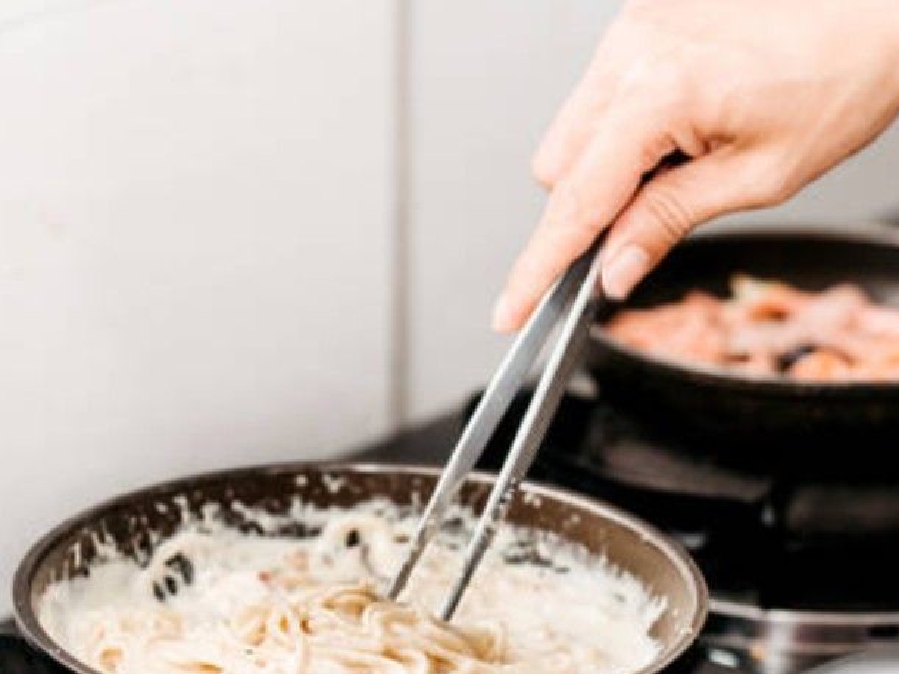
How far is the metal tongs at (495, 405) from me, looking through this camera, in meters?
approximately 1.230 m
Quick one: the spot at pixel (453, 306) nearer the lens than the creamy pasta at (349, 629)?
nope
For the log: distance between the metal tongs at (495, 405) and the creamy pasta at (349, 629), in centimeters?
approximately 10.9 cm
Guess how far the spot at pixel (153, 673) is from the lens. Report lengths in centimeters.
approximately 118.0 cm
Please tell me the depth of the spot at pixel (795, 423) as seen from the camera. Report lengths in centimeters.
approximately 140.1 cm
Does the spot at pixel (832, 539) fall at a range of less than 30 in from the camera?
nope
